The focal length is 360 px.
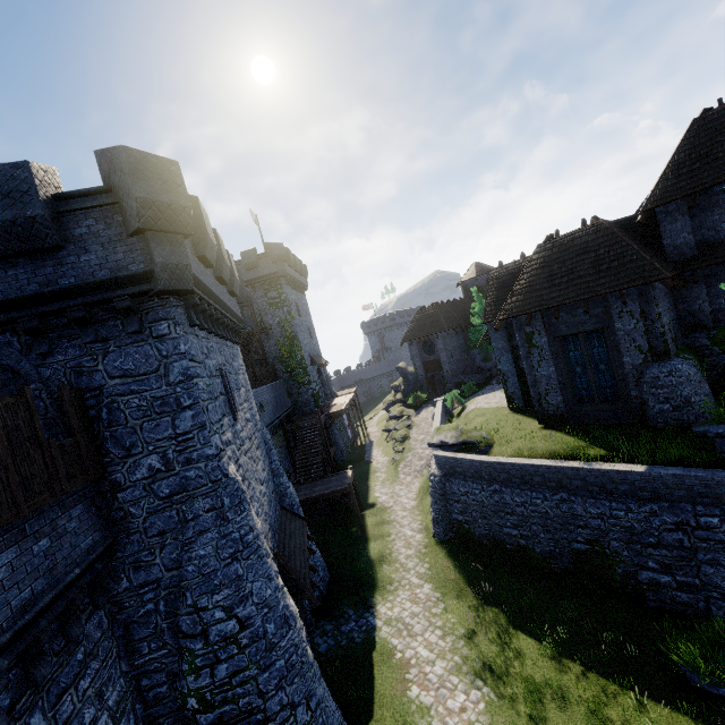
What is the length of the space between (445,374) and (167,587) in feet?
116

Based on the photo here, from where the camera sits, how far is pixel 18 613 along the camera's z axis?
5.80m

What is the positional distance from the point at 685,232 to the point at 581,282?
4.49m

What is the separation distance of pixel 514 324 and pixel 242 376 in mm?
13891

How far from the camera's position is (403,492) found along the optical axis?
26328 mm

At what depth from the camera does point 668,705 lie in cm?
960

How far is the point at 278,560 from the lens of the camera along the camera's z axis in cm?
1227

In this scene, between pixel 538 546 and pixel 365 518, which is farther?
pixel 365 518

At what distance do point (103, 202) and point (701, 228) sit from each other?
21358 millimetres

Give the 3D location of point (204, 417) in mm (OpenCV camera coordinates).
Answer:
(-4066, 1414, 9328)

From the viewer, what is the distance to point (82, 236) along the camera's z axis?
27.4 ft

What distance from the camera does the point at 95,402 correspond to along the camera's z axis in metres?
8.77

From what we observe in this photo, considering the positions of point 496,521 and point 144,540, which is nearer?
point 144,540

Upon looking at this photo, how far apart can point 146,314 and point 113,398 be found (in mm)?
2190

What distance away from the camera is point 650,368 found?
14.8 metres

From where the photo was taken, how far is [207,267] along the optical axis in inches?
477

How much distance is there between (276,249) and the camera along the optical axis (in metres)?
35.2

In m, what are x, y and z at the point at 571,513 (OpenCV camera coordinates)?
(7.83, 5.66, 13.58)

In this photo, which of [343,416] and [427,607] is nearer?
[427,607]

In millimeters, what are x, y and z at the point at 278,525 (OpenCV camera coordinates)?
(-3570, 6877, 15336)

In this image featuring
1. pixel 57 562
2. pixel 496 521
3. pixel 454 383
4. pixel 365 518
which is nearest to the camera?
pixel 57 562

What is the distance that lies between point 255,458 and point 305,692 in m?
7.40

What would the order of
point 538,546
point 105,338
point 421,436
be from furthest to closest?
point 421,436
point 538,546
point 105,338
